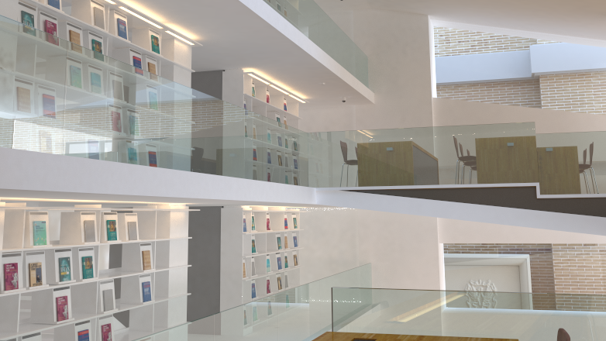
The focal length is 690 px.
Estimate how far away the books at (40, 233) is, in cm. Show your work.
Endpoints: (39, 220), (40, 245)
Physical size: about 21.0 cm
Apparent size = sqrt((40 - 39)^2 + (245 - 220)^2) = 25 px
Distance from the camera = focal length * physical size / apparent size = 690 * 21.0 / 25 = 579.6 cm
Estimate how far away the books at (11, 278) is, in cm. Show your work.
Endpoints: (10, 263), (11, 290)
Physical size: about 21.6 cm
Apparent size = sqrt((11 - 10)^2 + (290 - 263)^2) = 27 px
Distance from the camera = focal length * physical size / apparent size = 690 * 21.6 / 27 = 552.0 cm
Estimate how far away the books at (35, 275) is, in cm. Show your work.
Endpoints: (34, 262), (35, 286)
Physical size: about 19.8 cm
Apparent size = sqrt((35 - 34)^2 + (286 - 262)^2) = 24 px
Distance from the camera = focal length * physical size / apparent size = 690 * 19.8 / 24 = 569.2 cm
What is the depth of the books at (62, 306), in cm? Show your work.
Endpoints: (61, 295), (62, 320)
Physical size: about 22.0 cm
Apparent size = sqrt((62 - 61)^2 + (320 - 295)^2) = 25 px
Distance from the camera = focal length * physical size / apparent size = 690 * 22.0 / 25 = 607.2 cm
